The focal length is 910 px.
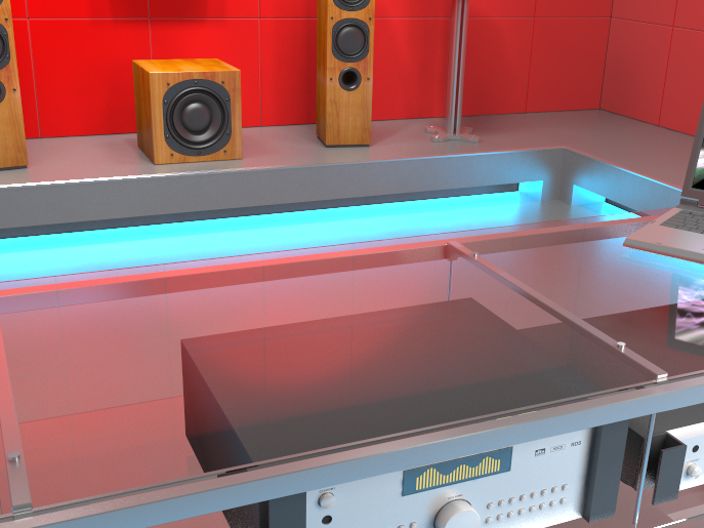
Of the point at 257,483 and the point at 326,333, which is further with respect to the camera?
the point at 326,333

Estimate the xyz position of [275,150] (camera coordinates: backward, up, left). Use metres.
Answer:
(-3.95, 0.49, 0.33)

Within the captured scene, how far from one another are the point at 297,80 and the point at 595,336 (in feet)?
11.5

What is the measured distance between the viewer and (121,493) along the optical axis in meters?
0.76

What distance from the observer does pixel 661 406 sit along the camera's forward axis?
992 millimetres

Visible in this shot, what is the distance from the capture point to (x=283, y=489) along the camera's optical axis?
32.6 inches

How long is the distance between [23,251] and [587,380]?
2.83m

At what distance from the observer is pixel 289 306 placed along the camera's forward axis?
116cm

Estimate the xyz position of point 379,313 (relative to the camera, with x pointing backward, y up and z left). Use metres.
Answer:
(-1.14, -0.06, -0.04)

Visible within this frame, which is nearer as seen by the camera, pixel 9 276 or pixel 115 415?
pixel 115 415

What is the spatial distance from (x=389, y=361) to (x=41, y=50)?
336 centimetres

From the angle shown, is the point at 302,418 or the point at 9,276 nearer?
the point at 302,418

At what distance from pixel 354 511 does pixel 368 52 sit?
321 centimetres

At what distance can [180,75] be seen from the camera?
357 centimetres

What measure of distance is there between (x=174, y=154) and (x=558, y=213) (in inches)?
66.4

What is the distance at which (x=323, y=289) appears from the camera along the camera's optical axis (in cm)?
122

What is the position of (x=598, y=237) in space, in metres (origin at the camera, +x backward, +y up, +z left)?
(-1.46, 0.04, -0.40)

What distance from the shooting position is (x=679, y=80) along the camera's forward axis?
14.9ft

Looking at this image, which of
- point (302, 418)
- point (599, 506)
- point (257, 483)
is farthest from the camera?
point (599, 506)

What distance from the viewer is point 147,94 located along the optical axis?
3612mm

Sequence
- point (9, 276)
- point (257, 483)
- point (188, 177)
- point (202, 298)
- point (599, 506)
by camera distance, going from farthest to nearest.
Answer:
1. point (188, 177)
2. point (9, 276)
3. point (202, 298)
4. point (599, 506)
5. point (257, 483)

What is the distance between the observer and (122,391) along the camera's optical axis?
3.07 feet

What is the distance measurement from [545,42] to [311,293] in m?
4.02
